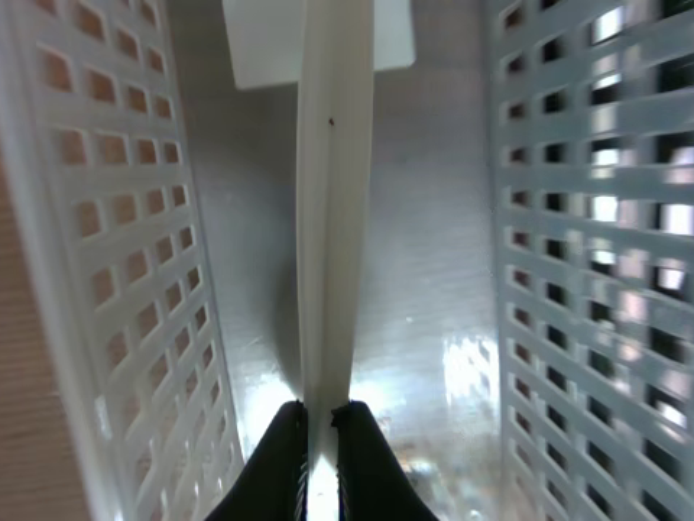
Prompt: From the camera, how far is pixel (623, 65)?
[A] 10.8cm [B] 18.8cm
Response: [A] 10.8cm

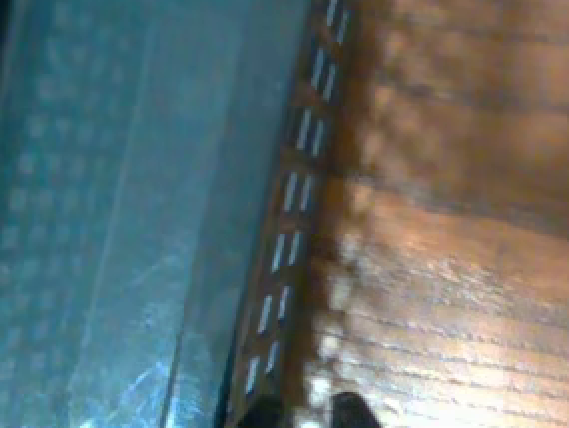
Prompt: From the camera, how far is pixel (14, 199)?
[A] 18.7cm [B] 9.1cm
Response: [A] 18.7cm

